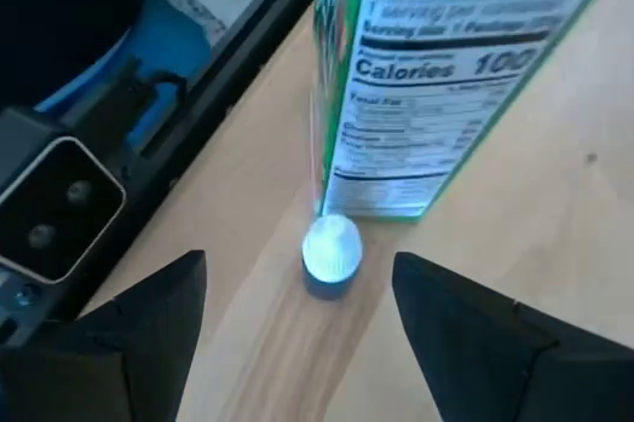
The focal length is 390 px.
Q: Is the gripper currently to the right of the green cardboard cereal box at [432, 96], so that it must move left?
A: No.
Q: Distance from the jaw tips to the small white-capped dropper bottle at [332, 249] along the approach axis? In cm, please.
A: 1.0
